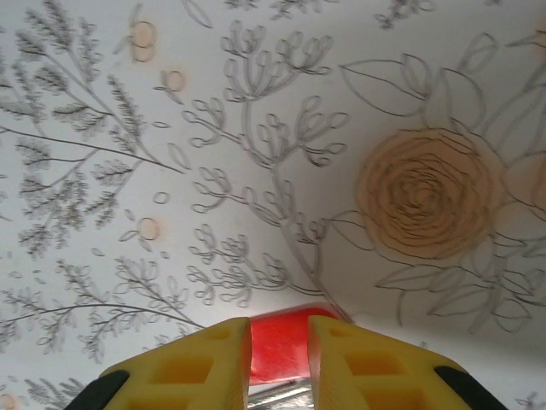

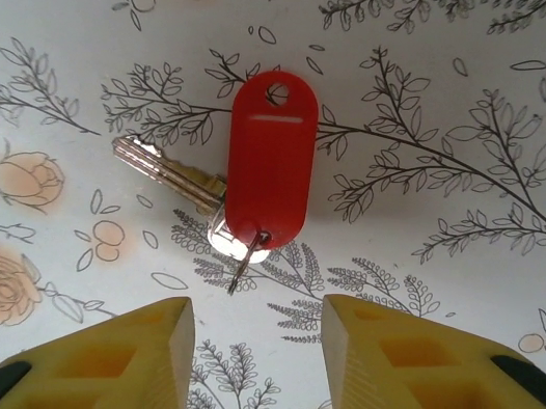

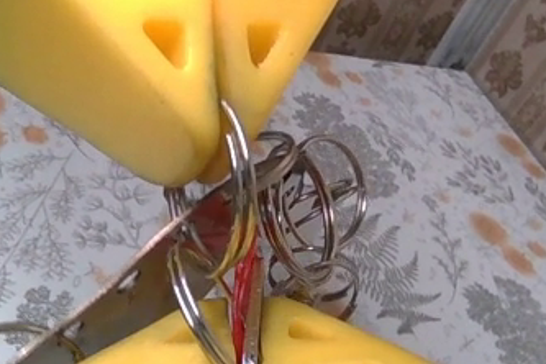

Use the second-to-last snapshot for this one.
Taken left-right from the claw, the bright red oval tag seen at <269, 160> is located 0.3 centimeters right.
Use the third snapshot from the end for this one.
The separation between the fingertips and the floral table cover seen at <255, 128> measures 6.3 centimeters.
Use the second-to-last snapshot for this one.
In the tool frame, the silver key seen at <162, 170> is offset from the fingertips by 2.6 centimeters left, 2.2 centimeters up and 2.9 centimeters forward.
